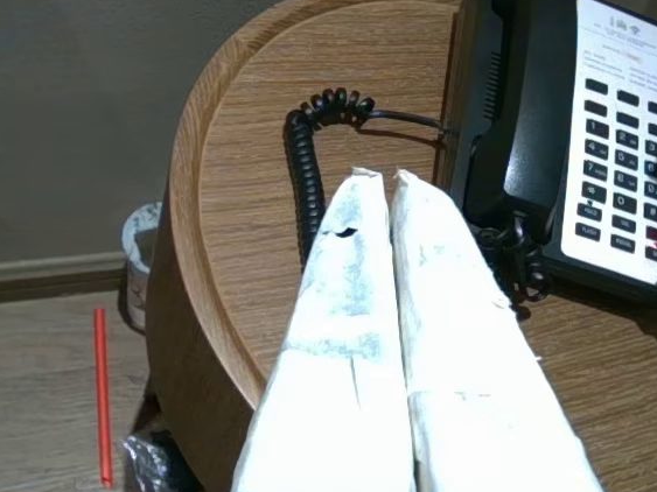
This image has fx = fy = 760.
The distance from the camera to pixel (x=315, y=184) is 43 centimeters.
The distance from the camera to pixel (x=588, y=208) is 44 centimeters.
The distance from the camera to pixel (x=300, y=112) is 45 centimeters.
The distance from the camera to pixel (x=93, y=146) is 77 centimeters.
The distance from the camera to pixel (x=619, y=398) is 43 centimeters.
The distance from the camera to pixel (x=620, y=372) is 44 centimeters.
